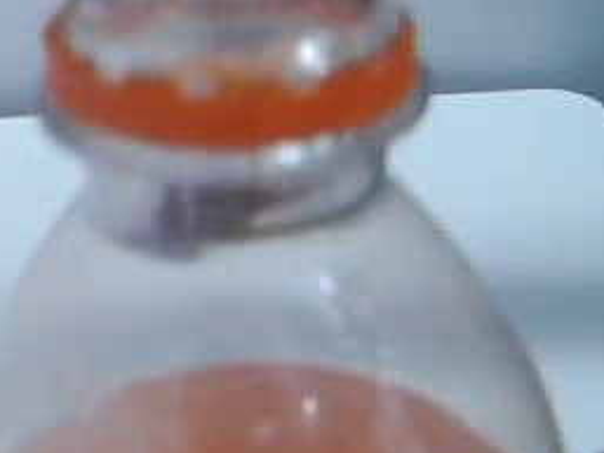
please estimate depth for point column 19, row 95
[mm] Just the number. 669
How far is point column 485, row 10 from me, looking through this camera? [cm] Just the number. 66.8
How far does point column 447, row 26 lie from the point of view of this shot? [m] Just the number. 0.671
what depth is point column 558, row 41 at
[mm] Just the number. 682
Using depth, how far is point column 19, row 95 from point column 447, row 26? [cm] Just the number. 25.2
